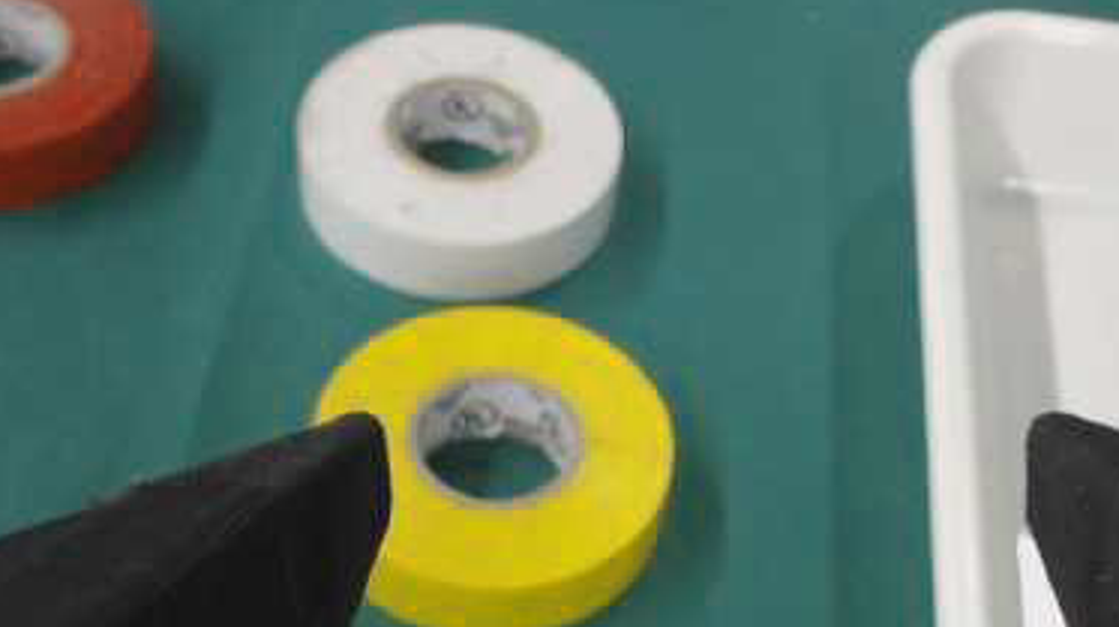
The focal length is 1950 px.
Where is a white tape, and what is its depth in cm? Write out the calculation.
Position in the image: (463, 148)
Endpoints: (301, 162), (619, 162)
Size in the image = 619 − 301 = 318 px
Physical size ≈ 7.2 cm
Distance from the camera = focal length × physical size ÷ size in the image = 1950 × 7.2 ÷ 318 = 44.2 cm
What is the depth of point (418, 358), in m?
0.406
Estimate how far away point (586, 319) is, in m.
0.444
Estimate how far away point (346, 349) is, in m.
0.427
